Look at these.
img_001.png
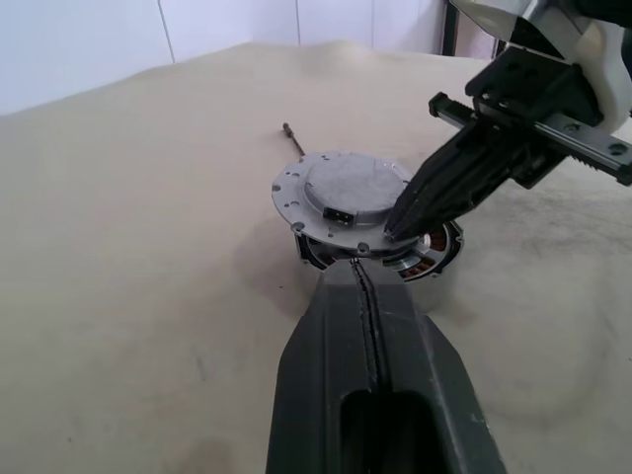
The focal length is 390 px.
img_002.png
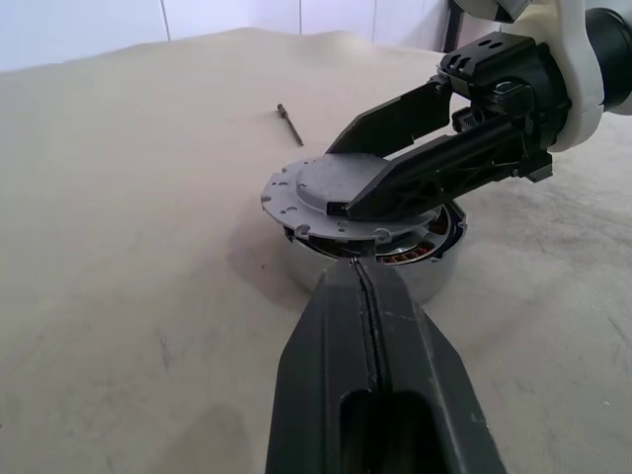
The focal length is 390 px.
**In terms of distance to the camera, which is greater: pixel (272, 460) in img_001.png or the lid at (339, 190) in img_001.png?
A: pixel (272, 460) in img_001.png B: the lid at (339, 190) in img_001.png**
B

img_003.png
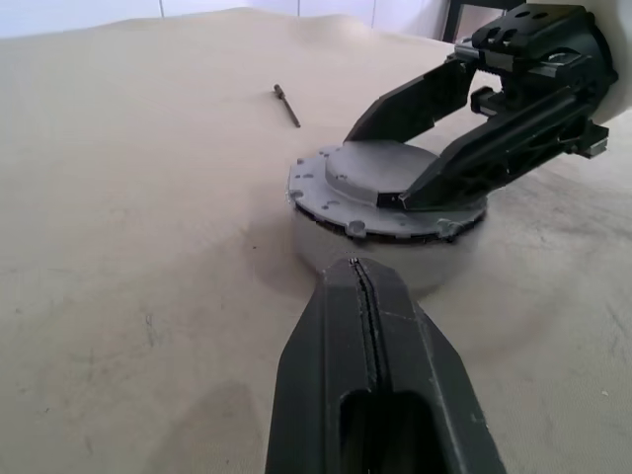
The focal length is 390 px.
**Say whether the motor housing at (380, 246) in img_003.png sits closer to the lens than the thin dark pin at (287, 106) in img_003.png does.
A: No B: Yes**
B

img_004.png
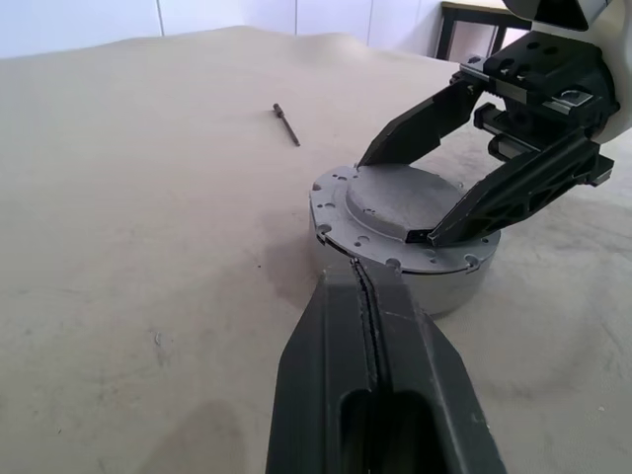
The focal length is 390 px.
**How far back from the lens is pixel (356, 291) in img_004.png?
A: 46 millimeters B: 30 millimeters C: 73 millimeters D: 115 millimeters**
C

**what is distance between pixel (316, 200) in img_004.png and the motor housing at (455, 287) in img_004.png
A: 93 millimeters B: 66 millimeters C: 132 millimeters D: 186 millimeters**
B

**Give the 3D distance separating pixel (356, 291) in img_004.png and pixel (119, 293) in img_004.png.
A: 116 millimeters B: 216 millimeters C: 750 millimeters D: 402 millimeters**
A

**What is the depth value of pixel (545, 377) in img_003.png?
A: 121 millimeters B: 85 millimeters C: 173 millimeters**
A

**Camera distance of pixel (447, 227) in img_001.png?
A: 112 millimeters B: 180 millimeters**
B

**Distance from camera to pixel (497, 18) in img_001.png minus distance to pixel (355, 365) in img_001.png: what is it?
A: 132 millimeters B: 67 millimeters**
B

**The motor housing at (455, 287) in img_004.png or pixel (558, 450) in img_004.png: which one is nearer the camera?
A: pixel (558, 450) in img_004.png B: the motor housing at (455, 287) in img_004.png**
A

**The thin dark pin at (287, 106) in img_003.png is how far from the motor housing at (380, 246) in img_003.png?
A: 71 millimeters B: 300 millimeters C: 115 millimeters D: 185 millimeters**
D

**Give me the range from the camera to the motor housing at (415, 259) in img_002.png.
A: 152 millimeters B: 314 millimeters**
A

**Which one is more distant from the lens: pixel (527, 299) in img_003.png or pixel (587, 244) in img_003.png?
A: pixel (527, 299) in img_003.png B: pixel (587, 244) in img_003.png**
B

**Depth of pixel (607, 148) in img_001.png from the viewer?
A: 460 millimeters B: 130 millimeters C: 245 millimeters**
B

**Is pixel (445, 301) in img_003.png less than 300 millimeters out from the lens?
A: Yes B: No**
A

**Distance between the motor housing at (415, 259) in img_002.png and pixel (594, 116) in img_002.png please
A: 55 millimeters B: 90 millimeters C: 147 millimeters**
B

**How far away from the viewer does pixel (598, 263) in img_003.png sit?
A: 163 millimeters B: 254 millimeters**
A

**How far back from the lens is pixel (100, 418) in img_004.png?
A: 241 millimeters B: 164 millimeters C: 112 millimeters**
C

